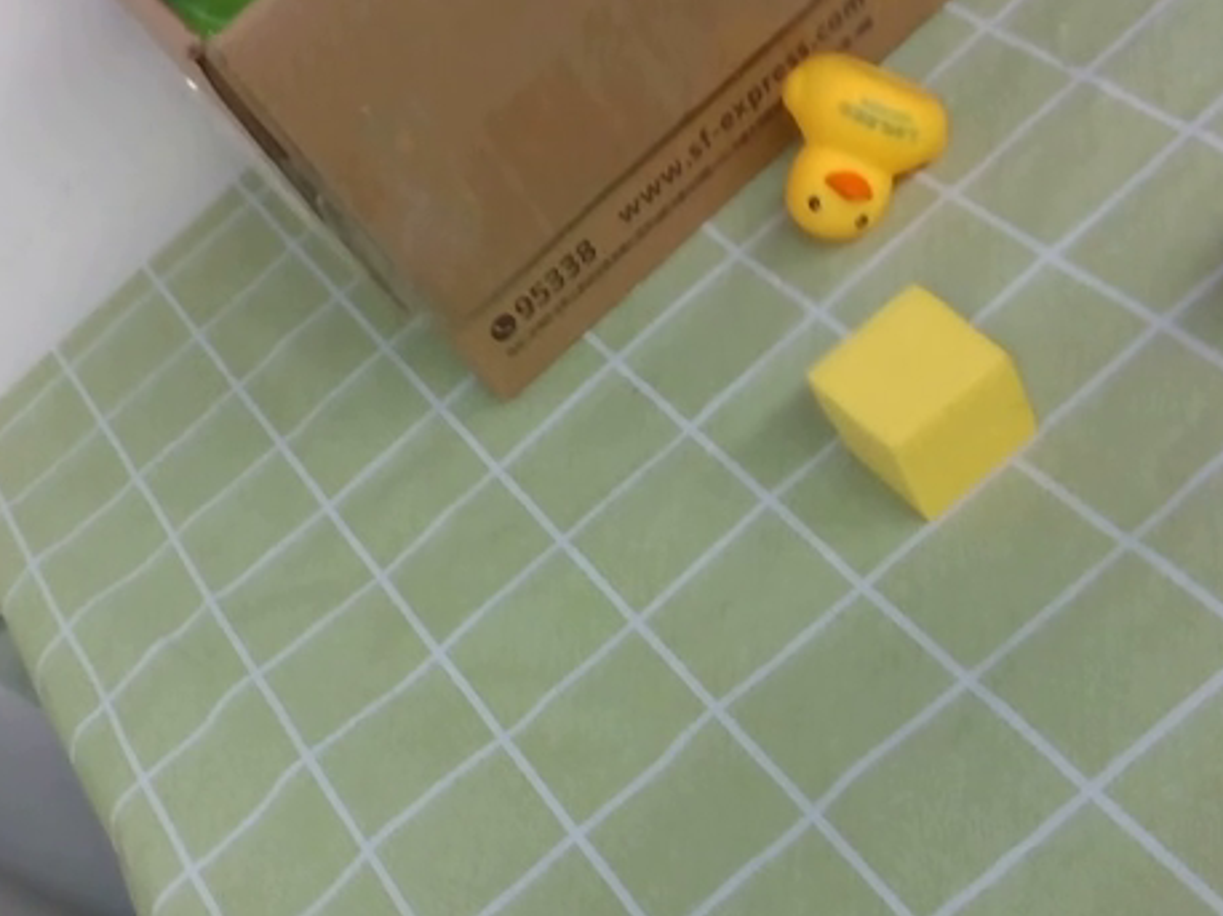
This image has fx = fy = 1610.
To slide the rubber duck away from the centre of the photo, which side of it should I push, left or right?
left
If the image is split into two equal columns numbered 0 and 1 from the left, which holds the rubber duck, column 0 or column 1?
column 1
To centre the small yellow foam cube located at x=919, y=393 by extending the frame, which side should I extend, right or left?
right
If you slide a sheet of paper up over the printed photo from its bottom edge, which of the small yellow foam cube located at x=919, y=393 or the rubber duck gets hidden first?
the small yellow foam cube
